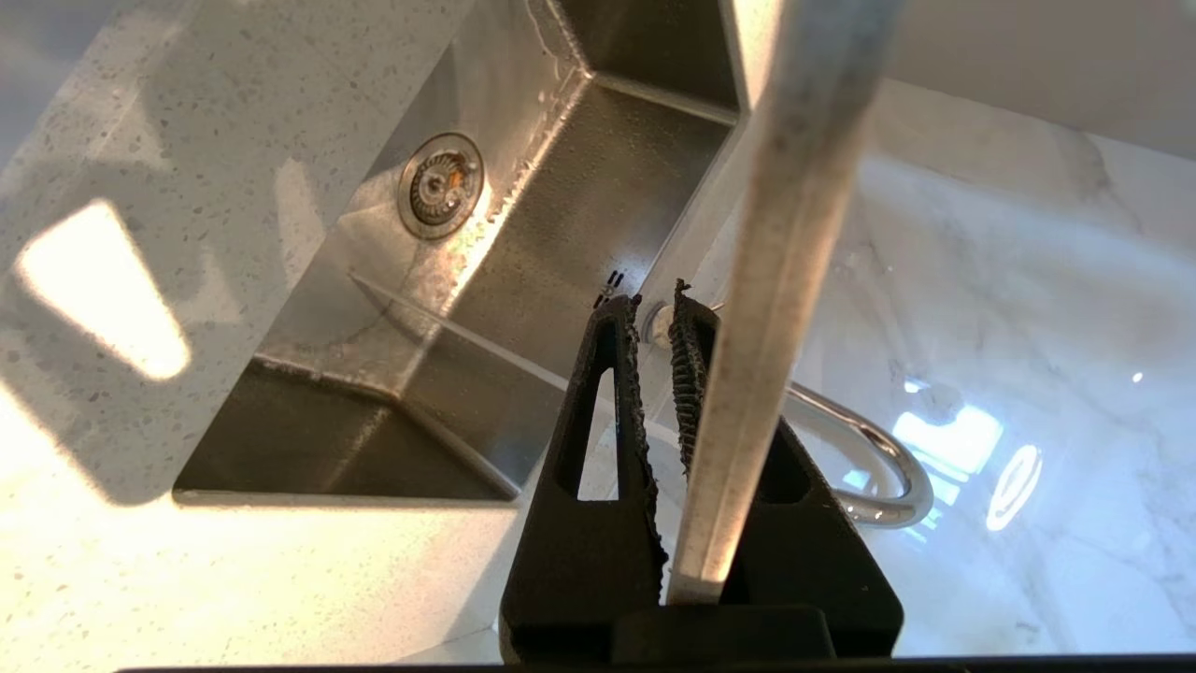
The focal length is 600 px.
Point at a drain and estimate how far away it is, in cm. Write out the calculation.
Location: (442, 171)
Edges: (416, 234), (464, 137)
Size in the image = √((464 - 416)² + (234 - 137)²) = 108 px
Physical size ≈ 11.7 cm
Distance = focal length × physical size / size in the image = 600 × 11.7 / 108 = 65.0 cm
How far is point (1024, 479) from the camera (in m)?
0.618
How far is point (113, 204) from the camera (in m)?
0.213
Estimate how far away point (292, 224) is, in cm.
27.5
